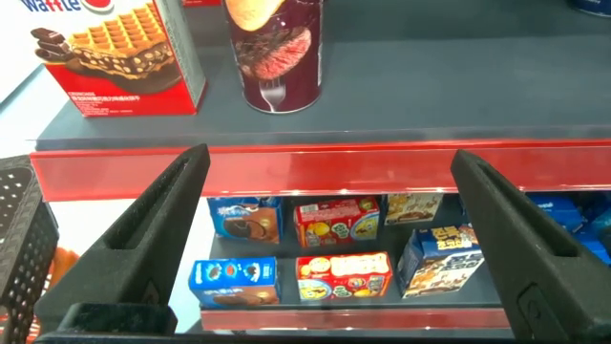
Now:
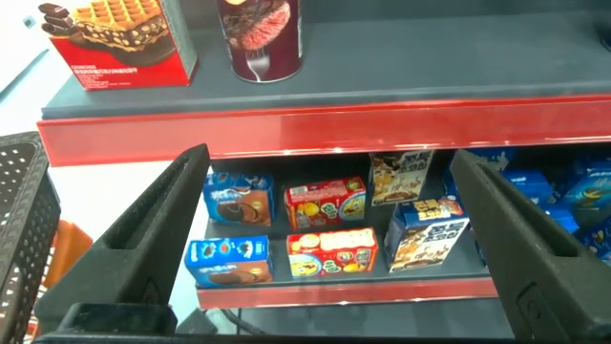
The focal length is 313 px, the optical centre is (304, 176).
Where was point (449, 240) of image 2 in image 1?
[468, 269]
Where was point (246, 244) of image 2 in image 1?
[253, 266]
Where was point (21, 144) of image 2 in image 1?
[17, 169]
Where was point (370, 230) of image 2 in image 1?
[384, 255]
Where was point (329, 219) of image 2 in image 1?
[340, 239]
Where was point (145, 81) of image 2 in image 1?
[148, 109]
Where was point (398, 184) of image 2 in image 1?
[413, 204]
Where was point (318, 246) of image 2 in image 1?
[328, 270]
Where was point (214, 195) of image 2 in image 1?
[221, 211]
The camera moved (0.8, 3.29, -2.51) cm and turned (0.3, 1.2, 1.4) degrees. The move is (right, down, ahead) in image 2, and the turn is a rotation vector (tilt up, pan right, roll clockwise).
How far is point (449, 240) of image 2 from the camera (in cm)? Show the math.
Same point in image 1: (468, 269)
Lens distortion: small
Corrected for the turn = (468, 269) rotated by (-0.3, -1.2, -1.4) degrees = (462, 266)
Parallax in y = 266 − 240 = 26 px
Pixels from centre = 266 − 176 = 90 px
Depth = (focal length × move down − pixels from centre × move ahead) / parallax = (313 × 3.29 − 90 × (-2.51)) / 26 = (1029.77 − (-225.9)) / 26 = 1255.67 / 26 = 48.3 cm
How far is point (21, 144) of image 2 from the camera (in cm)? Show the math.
Same point in image 1: (17, 169)
Lens distortion: small
Corrected for the turn = (17, 169) rotated by (-0.3, -1.2, -1.4) degrees = (5, 178)
Parallax in y = 178 − 144 = 34 px
Pixels from centre = 178 − 176 = 2 px
Depth = (focal length × move down − pixels from centre × move ahead) / parallax = (313 × 3.29 − 2 × (-2.51)) / 34 = (1029.77 − (-5.02)) / 34 = 1034.79 / 34 = 30.4 cm
